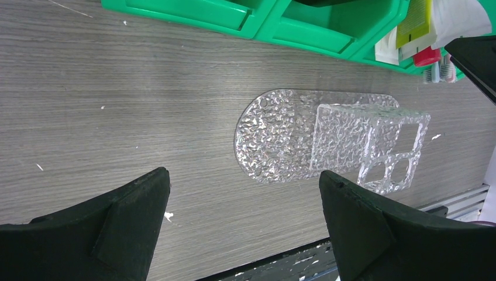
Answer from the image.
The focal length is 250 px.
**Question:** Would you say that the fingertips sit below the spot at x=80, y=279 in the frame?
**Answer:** no

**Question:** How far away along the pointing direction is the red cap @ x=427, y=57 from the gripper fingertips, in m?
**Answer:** 0.180

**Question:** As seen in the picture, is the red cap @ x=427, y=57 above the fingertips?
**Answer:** yes

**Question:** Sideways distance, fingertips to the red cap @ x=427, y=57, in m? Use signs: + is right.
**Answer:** +0.211

